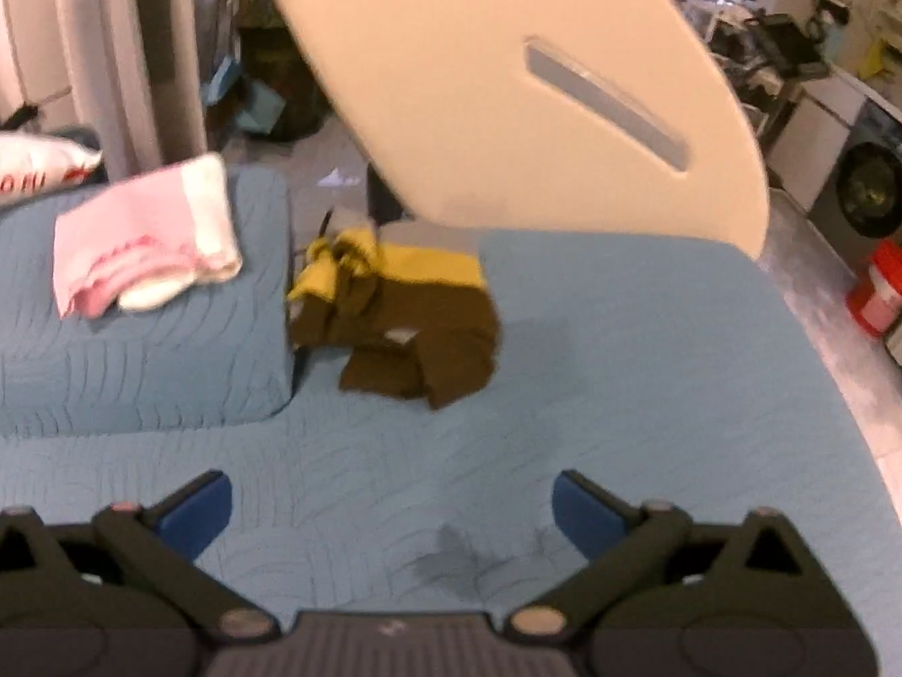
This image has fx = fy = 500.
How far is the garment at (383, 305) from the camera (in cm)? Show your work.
True size ≈ 23.9 cm
Edge pixels: (294, 286), (499, 330)
Size in pixels = √((499 - 294)² + (330 - 286)²) = 210 px
Depth = focal length · true size / size in pixels = 500 · 23.9 / 210 = 56.9 cm
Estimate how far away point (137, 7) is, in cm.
101.3
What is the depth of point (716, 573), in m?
0.063
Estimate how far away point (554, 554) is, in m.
0.502
